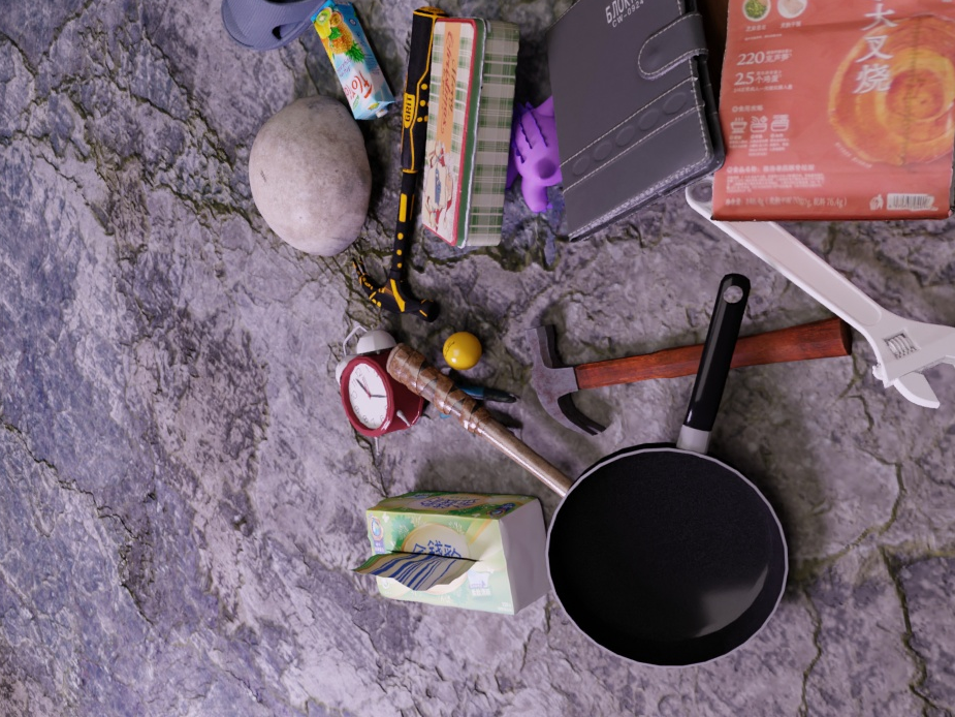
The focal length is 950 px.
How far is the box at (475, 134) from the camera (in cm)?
89.5
